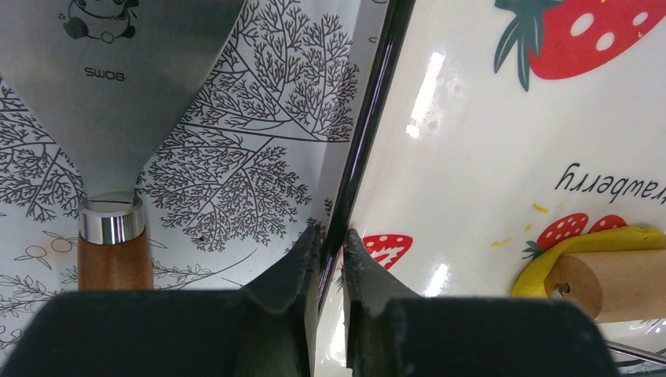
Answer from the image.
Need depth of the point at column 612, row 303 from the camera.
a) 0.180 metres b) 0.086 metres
a) 0.180 metres
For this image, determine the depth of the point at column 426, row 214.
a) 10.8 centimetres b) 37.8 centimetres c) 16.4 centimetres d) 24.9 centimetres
c) 16.4 centimetres
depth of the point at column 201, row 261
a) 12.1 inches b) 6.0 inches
b) 6.0 inches
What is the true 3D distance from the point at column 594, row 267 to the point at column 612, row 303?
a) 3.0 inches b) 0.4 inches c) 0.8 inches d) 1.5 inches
c) 0.8 inches
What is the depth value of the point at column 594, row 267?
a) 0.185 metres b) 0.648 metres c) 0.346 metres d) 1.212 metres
a) 0.185 metres
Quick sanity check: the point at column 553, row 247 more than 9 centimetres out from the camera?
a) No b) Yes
b) Yes
